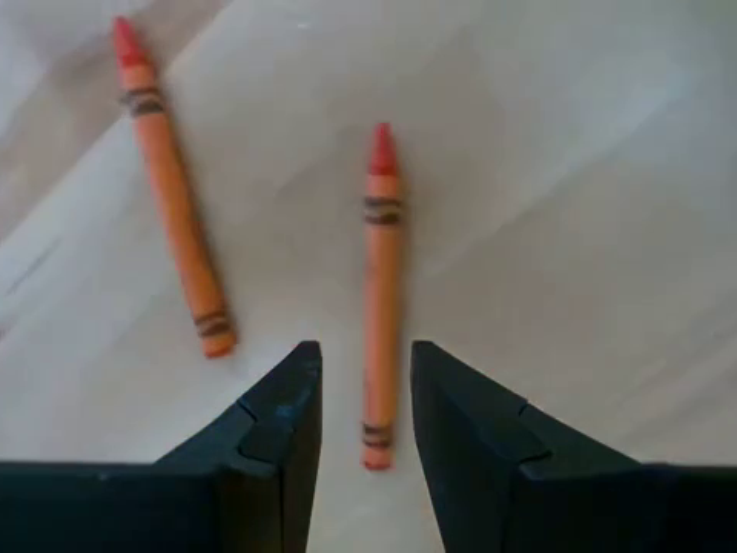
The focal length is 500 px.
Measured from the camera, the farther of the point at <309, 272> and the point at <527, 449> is the point at <309, 272>.
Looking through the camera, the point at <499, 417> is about 72mm away.
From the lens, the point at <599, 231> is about 124mm away.
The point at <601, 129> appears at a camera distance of 119mm.
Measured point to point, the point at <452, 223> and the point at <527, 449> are 72mm apart.
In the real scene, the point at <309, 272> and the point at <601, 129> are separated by 78mm, point to point.
